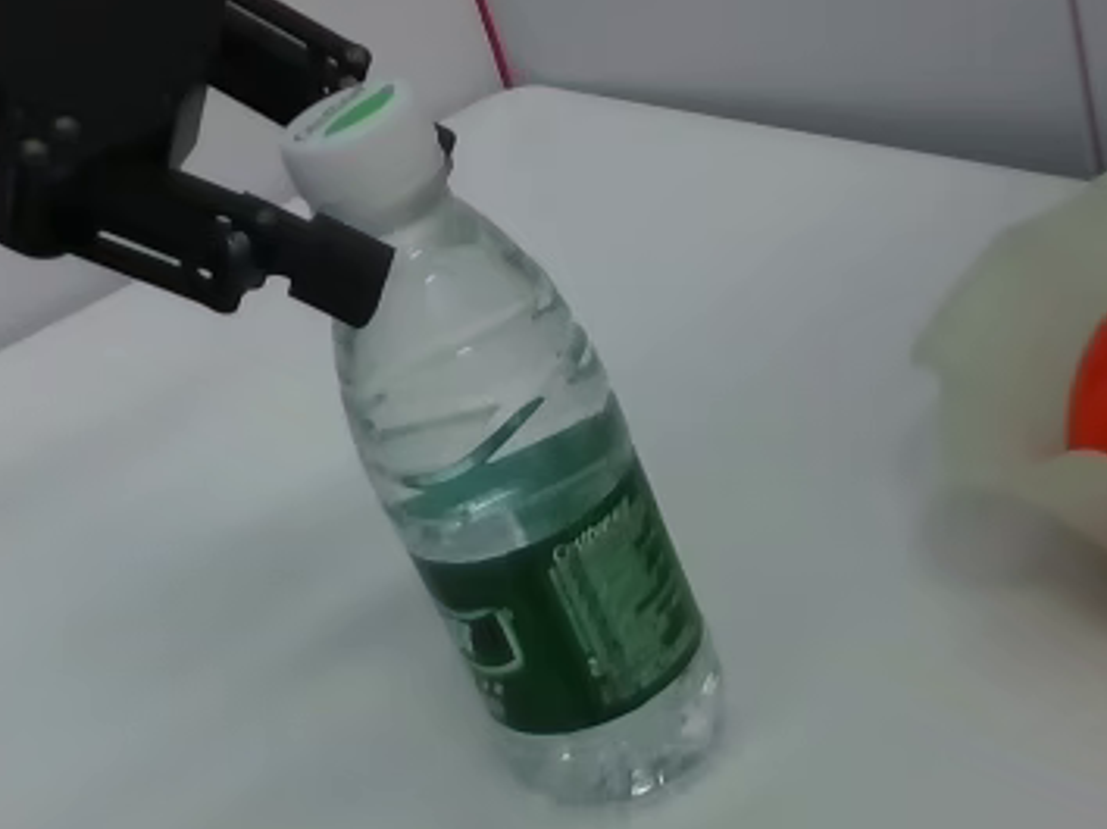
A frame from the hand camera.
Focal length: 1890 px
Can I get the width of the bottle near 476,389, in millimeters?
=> 59 millimeters.
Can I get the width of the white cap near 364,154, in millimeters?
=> 31 millimeters.
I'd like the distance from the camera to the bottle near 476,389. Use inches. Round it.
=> 16 inches.
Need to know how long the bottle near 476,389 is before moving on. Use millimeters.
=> 178 millimeters.
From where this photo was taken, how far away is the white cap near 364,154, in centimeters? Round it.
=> 39 centimeters.
